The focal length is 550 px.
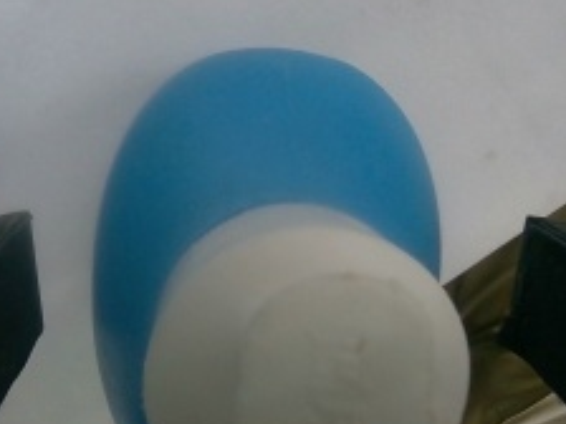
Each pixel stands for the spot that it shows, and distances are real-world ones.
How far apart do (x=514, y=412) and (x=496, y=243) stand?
0.627ft

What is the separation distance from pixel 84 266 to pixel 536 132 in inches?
8.25

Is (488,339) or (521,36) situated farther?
(488,339)

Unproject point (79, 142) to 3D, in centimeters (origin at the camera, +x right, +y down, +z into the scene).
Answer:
(-8.6, -2.9, 22.2)

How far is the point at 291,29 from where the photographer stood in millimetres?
228

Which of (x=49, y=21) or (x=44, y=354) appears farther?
(x=44, y=354)

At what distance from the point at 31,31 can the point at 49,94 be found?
0.026 meters

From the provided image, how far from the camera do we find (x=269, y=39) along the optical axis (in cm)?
22.7

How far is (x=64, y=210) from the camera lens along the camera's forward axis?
0.227m

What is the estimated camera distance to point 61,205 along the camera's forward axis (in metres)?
0.227

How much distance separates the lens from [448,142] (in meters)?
0.251

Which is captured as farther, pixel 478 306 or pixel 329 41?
pixel 478 306

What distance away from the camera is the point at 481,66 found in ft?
0.807

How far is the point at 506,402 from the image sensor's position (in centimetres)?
40.3

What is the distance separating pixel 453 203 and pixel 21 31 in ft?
0.658

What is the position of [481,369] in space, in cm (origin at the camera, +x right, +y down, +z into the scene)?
(14.5, 11.7, 42.9)

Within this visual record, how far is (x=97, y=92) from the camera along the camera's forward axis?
0.719 ft

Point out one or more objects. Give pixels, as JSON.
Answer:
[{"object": "white cap", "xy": [314, 362]}]
